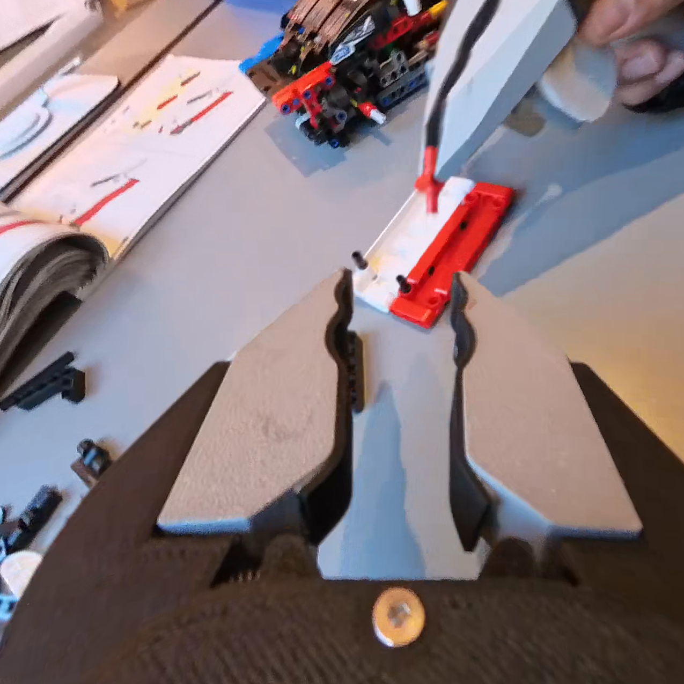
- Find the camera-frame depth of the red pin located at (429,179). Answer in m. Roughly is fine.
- 0.15 m
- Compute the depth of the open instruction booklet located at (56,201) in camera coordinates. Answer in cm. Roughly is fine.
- 40 cm
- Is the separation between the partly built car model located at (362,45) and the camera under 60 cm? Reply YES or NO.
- YES
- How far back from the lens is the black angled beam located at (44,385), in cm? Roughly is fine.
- 28 cm
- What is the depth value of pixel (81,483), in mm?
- 240 mm
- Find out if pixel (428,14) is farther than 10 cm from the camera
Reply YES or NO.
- YES
